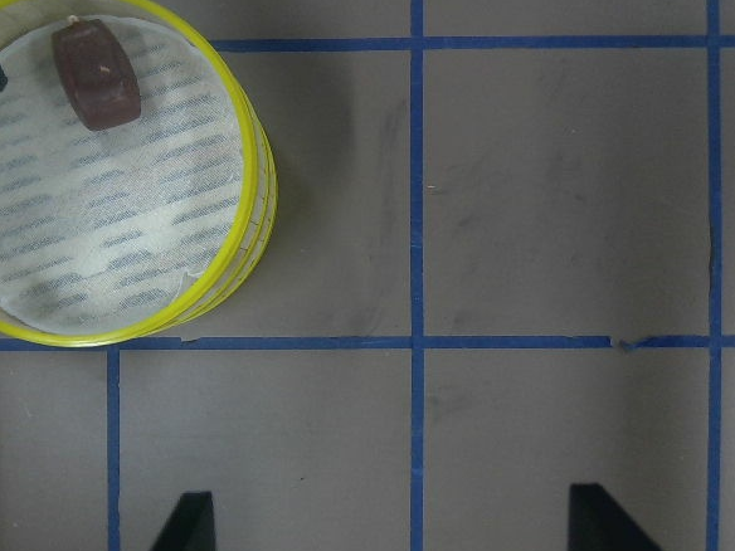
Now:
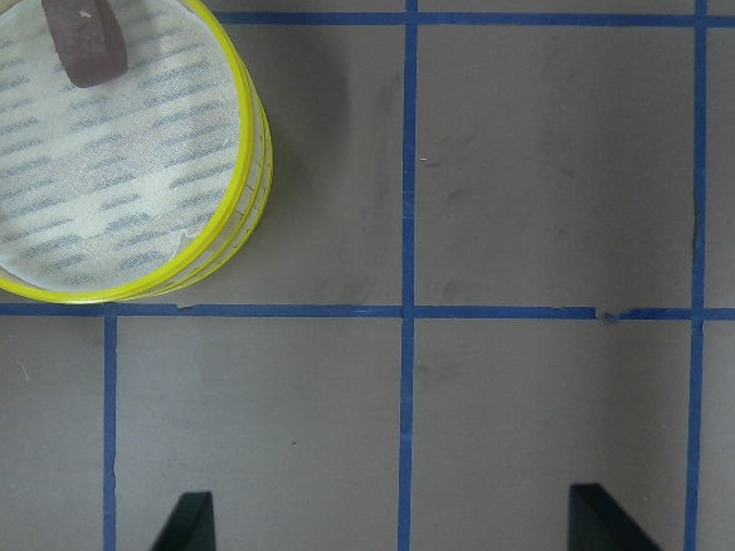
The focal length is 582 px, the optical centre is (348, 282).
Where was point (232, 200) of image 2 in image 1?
[236, 238]
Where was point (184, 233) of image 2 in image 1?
[187, 272]
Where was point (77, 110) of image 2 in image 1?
[78, 145]
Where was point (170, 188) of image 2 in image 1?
[173, 224]
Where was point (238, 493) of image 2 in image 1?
[246, 531]
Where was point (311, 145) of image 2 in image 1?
[316, 173]
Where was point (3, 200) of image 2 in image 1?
[3, 238]
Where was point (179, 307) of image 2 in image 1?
[183, 341]
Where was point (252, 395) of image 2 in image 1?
[259, 430]
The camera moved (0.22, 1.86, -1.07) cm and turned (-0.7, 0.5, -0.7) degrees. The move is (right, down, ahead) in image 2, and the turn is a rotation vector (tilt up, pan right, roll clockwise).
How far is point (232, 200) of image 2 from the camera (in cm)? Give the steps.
Same point in image 1: (236, 238)
Lens distortion: small
Corrected for the turn = (236, 238) rotated by (0.7, -0.5, 0.7) degrees = (231, 229)
Parallax in y = 229 - 200 = 29 px
Pixels from centre = 229 - 282 = -53 px
Depth = (focal length * move down - pixels from centre * move ahead) / parallax = (582 * 1.86 - (-53) * (-1.07)) / 29 = (1082.52 - 56.71) / 29 = 1025.81 / 29 = 35.4 cm
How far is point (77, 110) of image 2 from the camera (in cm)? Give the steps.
Same point in image 1: (78, 145)
Lens distortion: small
Corrected for the turn = (78, 145) rotated by (0.7, -0.5, 0.7) degrees = (73, 134)
Parallax in y = 134 - 110 = 24 px
Pixels from centre = 134 - 282 = -148 px
Depth = (focal length * move down - pixels from centre * move ahead) / parallax = (582 * 1.86 - (-148) * (-1.07)) / 24 = (1082.52 - 158.36) / 24 = 924.16 / 24 = 38.5 cm
